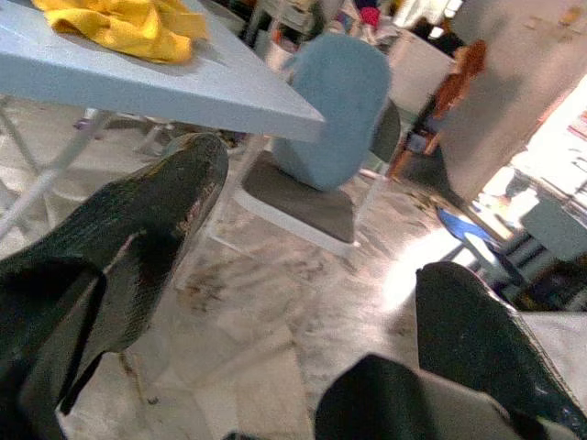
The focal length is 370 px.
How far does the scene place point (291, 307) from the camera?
1.342 metres

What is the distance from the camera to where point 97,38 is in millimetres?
408

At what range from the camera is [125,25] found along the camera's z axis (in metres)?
0.409

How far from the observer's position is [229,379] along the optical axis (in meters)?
1.026

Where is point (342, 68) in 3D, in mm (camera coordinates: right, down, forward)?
(124, -383, 969)

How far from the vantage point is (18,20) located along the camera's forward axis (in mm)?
379

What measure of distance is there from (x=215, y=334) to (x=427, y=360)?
112.6cm

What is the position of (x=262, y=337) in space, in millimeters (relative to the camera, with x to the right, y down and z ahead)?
(-102, 386, 1184)

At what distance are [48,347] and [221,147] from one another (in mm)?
57

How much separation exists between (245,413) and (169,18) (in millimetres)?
910

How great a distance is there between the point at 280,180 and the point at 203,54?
43.3cm

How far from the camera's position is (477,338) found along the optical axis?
0.253ft

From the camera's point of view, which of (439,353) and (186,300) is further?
(186,300)

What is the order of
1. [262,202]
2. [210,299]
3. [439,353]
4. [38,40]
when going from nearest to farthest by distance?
[439,353] → [38,40] → [262,202] → [210,299]

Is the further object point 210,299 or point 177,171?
point 210,299

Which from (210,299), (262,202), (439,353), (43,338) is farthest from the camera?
(210,299)

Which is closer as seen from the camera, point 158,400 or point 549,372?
point 549,372

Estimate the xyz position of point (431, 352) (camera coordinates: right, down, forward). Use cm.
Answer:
(3.2, 3.2, 8.9)

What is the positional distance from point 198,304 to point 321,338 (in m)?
0.428

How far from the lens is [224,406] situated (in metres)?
0.963

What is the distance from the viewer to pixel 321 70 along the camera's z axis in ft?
3.169

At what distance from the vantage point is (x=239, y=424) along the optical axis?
941mm

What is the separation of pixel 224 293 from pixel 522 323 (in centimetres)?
126.0
